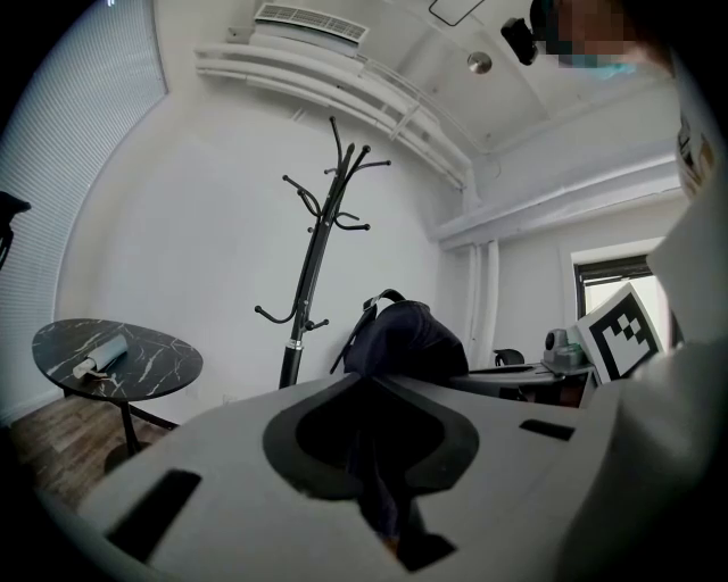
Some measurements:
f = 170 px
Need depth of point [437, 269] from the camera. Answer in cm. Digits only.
167
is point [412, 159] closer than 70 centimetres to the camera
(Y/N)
N
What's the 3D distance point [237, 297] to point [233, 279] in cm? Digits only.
11
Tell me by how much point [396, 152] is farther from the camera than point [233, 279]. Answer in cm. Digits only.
68
